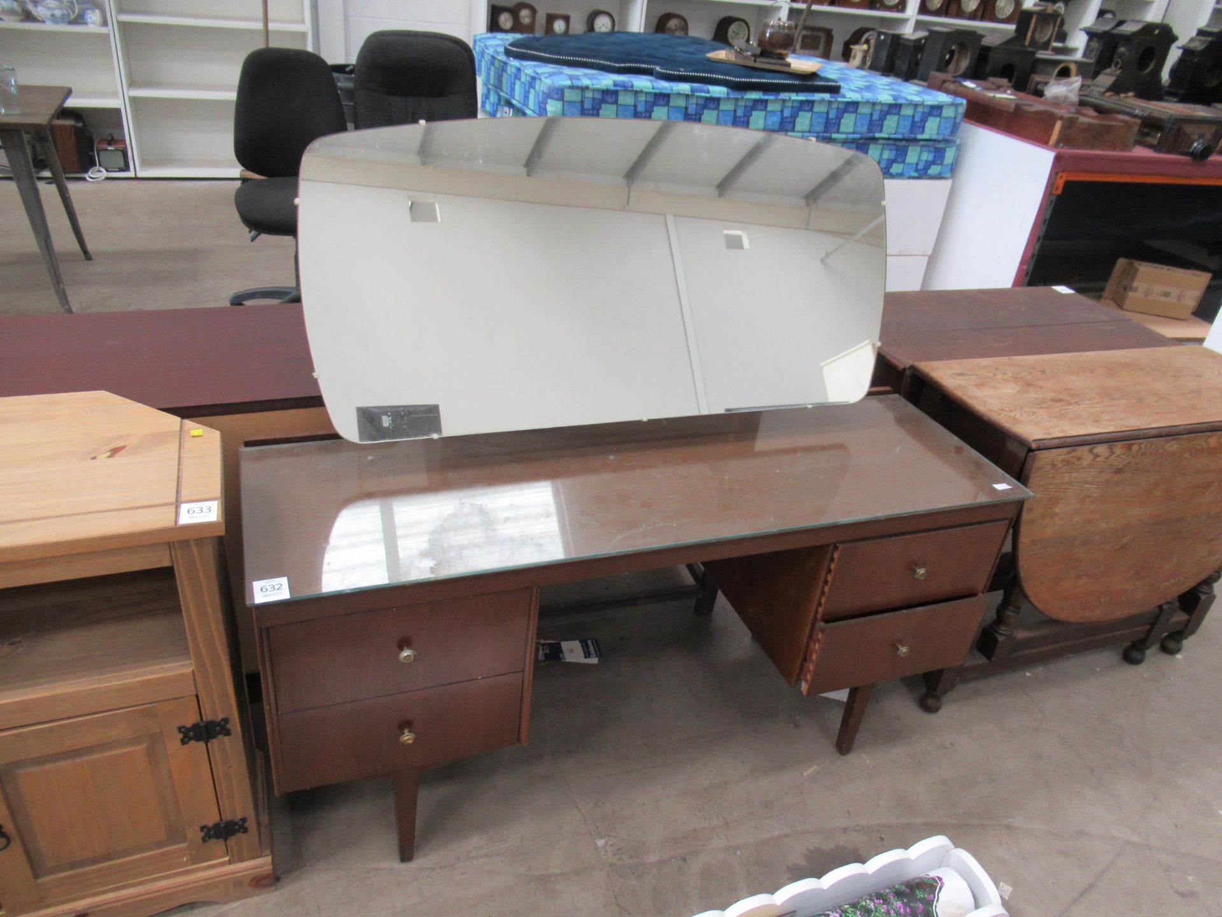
Can you tell how far the blue patterned mattress is from the camera?

3.38m

Can you tell how far the frameless bevelled mirror is from the camera?

1.92m

Can you tell how far the glass table top is from the camera?

1.81m

Can you tell how far the dressing table located at column 588, row 430 is from the camera?

1.98m

Can you tell how far the point at column 205, row 468 is from the camera?

1.57m

Can you tell how far the point at column 490, row 519 is from the camera?

1.72m

